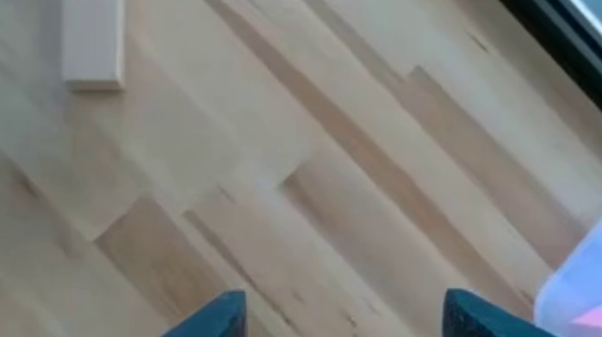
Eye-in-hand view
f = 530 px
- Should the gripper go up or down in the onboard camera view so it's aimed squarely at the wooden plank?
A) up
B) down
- A
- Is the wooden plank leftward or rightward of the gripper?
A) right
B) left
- B
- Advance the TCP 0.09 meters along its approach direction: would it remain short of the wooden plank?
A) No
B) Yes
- B
